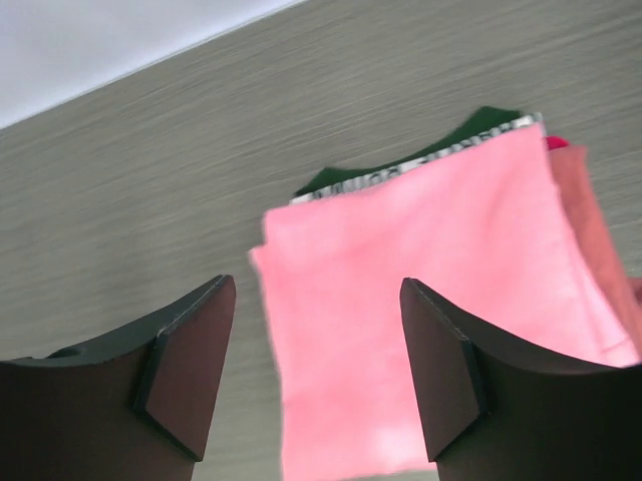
Query: How far is the spot at (x=308, y=379) from me, looking through this camera? (Unit: centimeters) Format: JSON
Result: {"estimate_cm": 30.4}
Query: i need the depth for the pink shirt @ (x=471, y=256)
(Unit: centimeters) Format: JSON
Result: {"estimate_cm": 28.8}
Query: Measure the straight-line distance from the spot at (x=575, y=348) to the pink shirt @ (x=471, y=256). (Unit: centimeters) Format: JSON
Result: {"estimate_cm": 8.7}
Query: Please determine how far apart the spot at (x=435, y=377) and the spot at (x=308, y=379) are. (Unit: centimeters) Format: JSON
Result: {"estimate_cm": 21.6}
Query: If I drew a straight line from the spot at (x=415, y=160) to the spot at (x=529, y=309), how long would it be? (Unit: centimeters) Format: JSON
Result: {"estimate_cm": 16.6}
